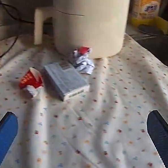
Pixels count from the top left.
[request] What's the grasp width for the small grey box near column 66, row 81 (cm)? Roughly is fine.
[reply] 7 centimeters
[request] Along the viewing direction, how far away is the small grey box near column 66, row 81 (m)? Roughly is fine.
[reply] 0.37 meters
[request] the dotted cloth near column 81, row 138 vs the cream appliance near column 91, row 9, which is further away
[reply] the cream appliance
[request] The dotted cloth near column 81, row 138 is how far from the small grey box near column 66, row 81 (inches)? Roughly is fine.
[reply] 5 inches
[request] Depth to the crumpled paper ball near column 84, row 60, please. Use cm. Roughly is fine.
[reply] 41 centimeters
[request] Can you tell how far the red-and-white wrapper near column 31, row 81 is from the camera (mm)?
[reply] 372 millimeters
